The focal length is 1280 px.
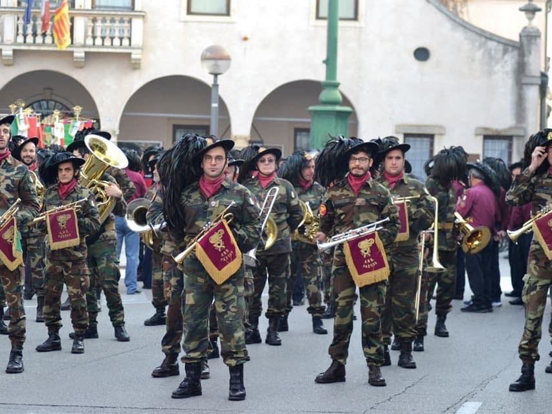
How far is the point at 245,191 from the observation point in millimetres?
9389

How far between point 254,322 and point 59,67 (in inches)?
841

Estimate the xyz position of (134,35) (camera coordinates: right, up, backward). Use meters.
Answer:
(-3.54, 4.29, -32.20)

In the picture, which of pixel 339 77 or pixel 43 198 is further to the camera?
pixel 339 77

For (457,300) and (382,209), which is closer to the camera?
(382,209)

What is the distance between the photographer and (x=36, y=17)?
32.0 meters

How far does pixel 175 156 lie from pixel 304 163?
4.82m

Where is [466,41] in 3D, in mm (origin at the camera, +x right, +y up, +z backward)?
(4910, 4252, -33060)

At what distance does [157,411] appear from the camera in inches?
347

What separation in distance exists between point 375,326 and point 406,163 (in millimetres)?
5353

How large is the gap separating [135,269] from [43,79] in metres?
17.9

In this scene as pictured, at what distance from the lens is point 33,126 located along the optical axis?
26.8m

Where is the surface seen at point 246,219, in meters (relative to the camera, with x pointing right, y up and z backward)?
(-0.21, -0.09, -9.39)

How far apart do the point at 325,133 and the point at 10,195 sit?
14096 millimetres

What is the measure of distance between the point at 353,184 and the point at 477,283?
6357 mm

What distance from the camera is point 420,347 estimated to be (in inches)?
484

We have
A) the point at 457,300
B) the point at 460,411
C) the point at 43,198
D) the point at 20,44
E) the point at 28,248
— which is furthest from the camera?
the point at 20,44

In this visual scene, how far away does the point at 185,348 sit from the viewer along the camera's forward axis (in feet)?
30.7

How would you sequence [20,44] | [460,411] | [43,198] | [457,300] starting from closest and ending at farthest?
[460,411] < [43,198] < [457,300] < [20,44]

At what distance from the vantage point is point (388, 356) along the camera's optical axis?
37.1 ft

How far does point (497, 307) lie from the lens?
16.8m

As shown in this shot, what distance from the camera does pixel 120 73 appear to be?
32853mm

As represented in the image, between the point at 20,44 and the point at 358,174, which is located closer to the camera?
the point at 358,174
